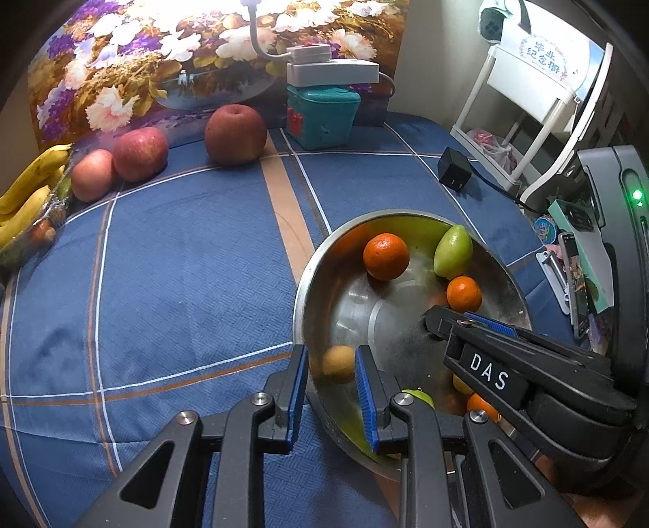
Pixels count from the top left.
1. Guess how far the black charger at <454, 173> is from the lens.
29 centimetres
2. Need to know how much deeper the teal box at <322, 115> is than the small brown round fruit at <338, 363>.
10 centimetres
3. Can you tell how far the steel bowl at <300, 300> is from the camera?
16 centimetres
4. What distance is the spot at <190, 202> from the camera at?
22 centimetres
